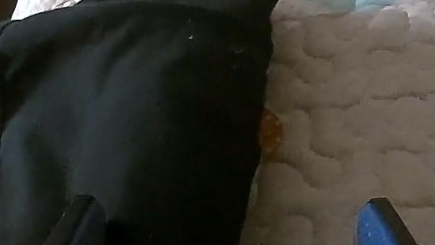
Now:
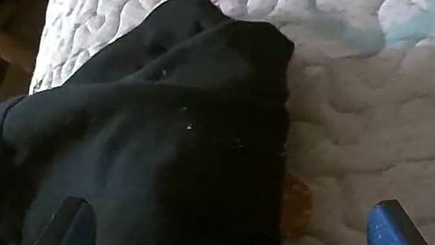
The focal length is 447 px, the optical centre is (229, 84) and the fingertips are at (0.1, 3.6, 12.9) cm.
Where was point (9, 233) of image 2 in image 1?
out of view
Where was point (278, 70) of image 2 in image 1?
[265, 10]
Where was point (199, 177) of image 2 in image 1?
[195, 77]
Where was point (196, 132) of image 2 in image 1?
[198, 40]
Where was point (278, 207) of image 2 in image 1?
[258, 125]
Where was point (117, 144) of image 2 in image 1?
[120, 51]
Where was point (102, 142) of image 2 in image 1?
[104, 50]
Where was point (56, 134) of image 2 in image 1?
[55, 45]
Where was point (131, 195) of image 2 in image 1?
[129, 88]
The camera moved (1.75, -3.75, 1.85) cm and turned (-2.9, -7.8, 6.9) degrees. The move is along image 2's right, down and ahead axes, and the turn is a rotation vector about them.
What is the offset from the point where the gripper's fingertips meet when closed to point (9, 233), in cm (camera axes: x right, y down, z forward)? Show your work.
Same point in image 1: out of view, so can't triangulate
Depth by eye: about 17.6 cm
Right of the camera: about -9.9 cm
Down from the camera: about 6.7 cm
Offset = (right, down, depth) - fingertips = (-9.9, 6.7, 17.6) - (0.1, 3.6, 12.9) = (-10.0, 3.1, 4.7) cm
Is that point where the fingertips would close? no
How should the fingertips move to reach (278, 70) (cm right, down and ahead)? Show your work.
Same point in image 1: (265, 10)
Lens distortion: small
With the camera's turn undone = (265, 10) rotated by (2.9, 7.8, -6.9) degrees = (317, -23)
Shift in y = -23 - 70 = -93 px
Pixels from centre = -23 - 84 = -107 px
Depth = (focal length * move down - pixels from centre * move ahead) / shift = (447 * (-3.75) - (-107) * 1.85) / (-93) = (-1676.25 - (-197.95)) / (-93) = -1478.3 / (-93) = 15.9 cm
Right of the camera = (x - centre x) * depth / focal length = (278 - 229) * 15.9 / 447 = 1.7 cm
Down from the camera = (y - centre y) * depth / focal length = (70 - 84) * 15.9 / 447 = -0.5 cm
Offset = (right, down, depth) - fingertips = (1.7, -0.5, 15.9) - (0.1, 3.6, 12.9) = (1.6, -4.1, 3.0) cm
Is that point where the fingertips would close? no
